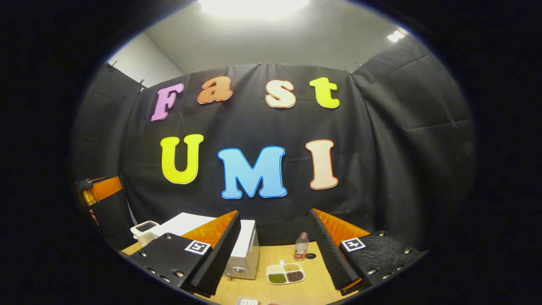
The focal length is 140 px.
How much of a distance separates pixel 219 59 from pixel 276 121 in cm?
175.9

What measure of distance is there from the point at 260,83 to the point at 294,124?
0.364 meters

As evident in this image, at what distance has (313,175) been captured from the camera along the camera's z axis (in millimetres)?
688

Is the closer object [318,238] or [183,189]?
[318,238]

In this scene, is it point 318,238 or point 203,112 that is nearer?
point 318,238

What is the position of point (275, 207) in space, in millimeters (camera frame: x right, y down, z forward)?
(17, 309, 655)

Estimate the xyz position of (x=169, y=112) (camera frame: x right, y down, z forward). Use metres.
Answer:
(-0.652, -0.310, 0.634)

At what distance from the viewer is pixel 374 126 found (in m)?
0.619

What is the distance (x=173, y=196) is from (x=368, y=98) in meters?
1.389

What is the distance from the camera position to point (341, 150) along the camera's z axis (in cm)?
70.2

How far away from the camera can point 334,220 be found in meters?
0.109

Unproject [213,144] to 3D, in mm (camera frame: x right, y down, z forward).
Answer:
(-308, -66, 661)

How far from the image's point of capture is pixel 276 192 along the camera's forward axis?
2.192 feet

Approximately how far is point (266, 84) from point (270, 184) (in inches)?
25.95

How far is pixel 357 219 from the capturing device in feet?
2.046

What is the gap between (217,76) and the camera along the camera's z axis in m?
0.697

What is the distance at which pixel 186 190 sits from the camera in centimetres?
61.6

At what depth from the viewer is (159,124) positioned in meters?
0.617

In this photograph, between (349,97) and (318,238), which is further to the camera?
(349,97)

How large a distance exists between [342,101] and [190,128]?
3.143 feet

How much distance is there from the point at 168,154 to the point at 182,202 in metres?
0.318
